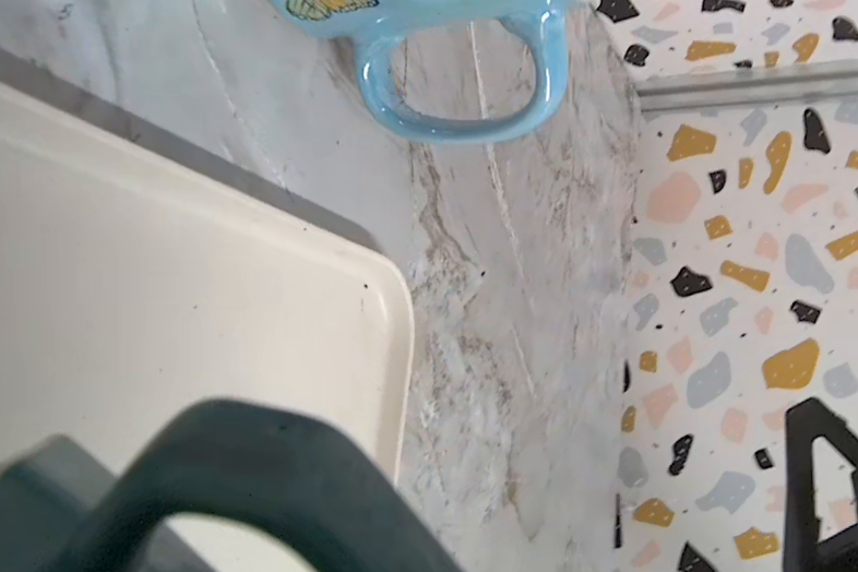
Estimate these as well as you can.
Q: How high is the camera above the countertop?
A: Approx. 19.1 cm.
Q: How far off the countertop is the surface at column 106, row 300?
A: Approx. 0.0 cm.
